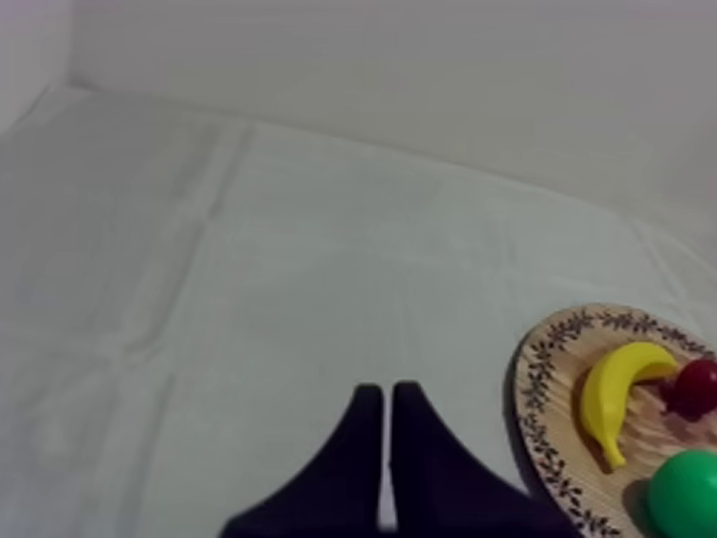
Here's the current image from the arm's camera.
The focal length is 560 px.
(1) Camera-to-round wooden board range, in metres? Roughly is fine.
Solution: 0.38 meters
